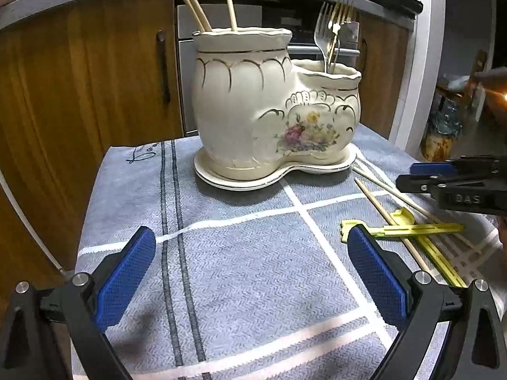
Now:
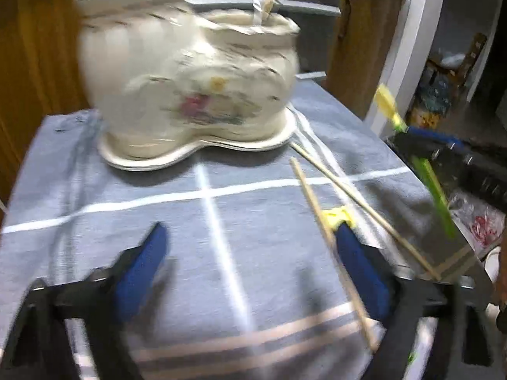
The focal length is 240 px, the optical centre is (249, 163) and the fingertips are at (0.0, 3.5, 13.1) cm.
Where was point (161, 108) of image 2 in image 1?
[274, 135]
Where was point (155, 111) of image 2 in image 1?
[269, 138]
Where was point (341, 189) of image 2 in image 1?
[397, 197]
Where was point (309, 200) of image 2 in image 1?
[377, 207]
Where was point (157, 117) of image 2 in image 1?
[269, 143]
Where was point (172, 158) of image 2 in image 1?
[271, 178]
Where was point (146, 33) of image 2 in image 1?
[269, 73]
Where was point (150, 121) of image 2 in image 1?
[262, 147]
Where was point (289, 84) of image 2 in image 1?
[357, 117]
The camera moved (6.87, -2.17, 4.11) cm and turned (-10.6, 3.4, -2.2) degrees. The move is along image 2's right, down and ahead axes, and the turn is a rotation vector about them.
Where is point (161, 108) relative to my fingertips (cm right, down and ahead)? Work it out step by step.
In image 1: (274, 135)
Lens distortion: small
With the camera's turn undone = (274, 135) rotated by (10.6, -3.4, 2.2) degrees = (262, 89)
Disparity in x = 262 - 161 = 101 px
Pixels from centre = 262 - 249 = 13 px
Depth = (focal length * move right - pixels from centre * move ahead) / disparity = (240 * 6.87 - 13 * 4.11) / 101 = (1648.8 - 53.43) / 101 = 1595.37 / 101 = 15.8 cm
Right of the camera: about -6.2 cm
Down from the camera: about -3.9 cm
Offset = (right, down, depth) - fingertips = (-6.2, -3.9, 15.8) - (0.0, 3.5, 13.1) = (-6.2, -7.4, 2.7) cm
Between the fingers? no
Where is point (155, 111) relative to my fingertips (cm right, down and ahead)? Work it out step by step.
In image 1: (269, 138)
Lens distortion: small
With the camera's turn undone = (269, 138) rotated by (10.6, -3.4, 2.2) degrees = (257, 92)
Disparity in x = 257 - 155 = 102 px
Pixels from centre = 257 - 249 = 8 px
Depth = (focal length * move right - pixels from centre * move ahead) / disparity = (240 * 6.87 - 8 * 4.11) / 102 = (1648.8 - 32.88) / 102 = 1615.92 / 102 = 15.8 cm
Right of the camera: about -6.7 cm
Down from the camera: about -3.7 cm
Offset = (right, down, depth) - fingertips = (-6.7, -3.7, 15.8) - (0.0, 3.5, 13.1) = (-6.7, -7.2, 2.7) cm
Between the fingers? no
